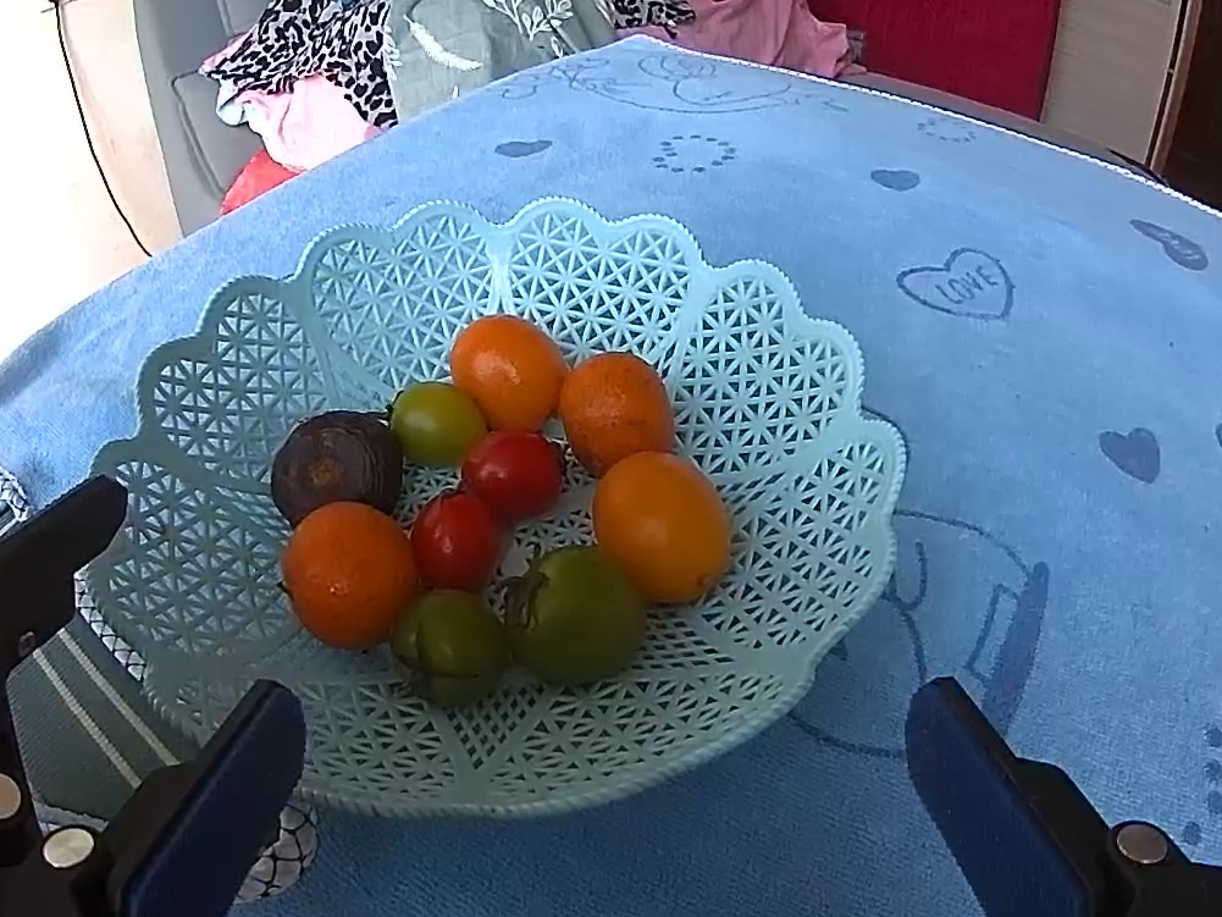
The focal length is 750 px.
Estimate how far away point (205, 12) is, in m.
1.331
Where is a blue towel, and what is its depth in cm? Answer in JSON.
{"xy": [1200, 545], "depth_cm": 21.5}
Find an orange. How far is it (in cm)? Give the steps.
Pixel: (657, 512)
Endpoints: (612, 467), (715, 580)
Span in pixels = √((715 - 612)² + (580 - 467)²) = 153 px
Real span ≈ 4.2 cm
Depth = focal length × real span / span in pixels = 750 × 4.2 / 153 = 20.6 cm
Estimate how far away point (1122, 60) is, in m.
2.257
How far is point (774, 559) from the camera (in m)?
0.199
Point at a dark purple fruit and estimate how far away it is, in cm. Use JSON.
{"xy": [332, 457], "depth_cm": 21.1}
